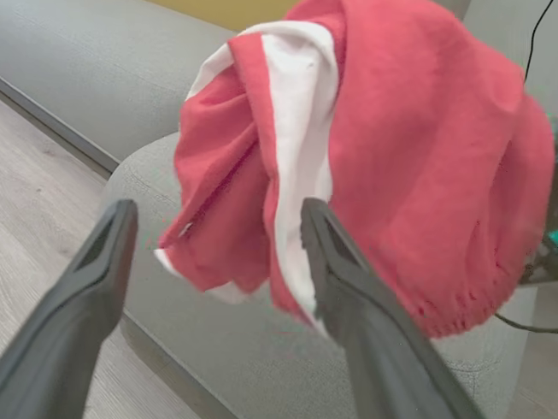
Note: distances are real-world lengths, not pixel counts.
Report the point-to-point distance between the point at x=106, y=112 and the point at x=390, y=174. It's about 37.2 inches.
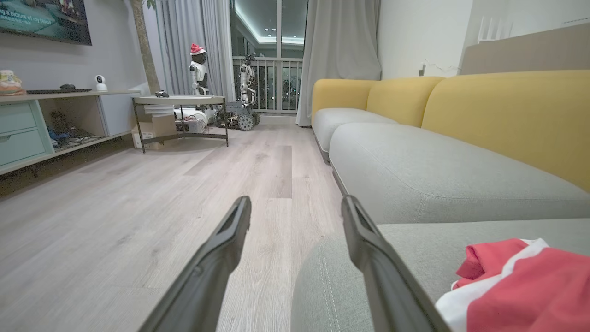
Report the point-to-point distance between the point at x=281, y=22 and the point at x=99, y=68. It's about 100.7 inches.
